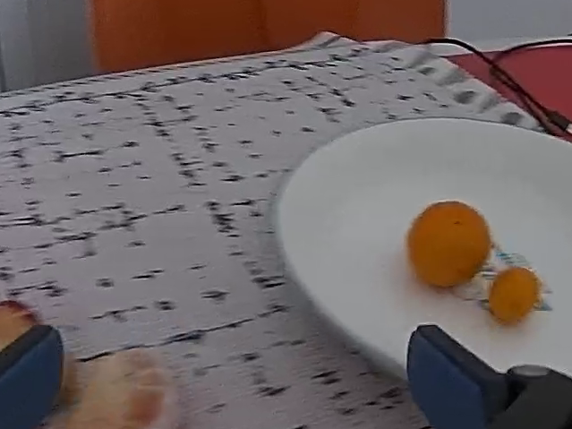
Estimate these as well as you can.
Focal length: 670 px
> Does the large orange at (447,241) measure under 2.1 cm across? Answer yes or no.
no
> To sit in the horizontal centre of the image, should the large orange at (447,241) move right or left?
left
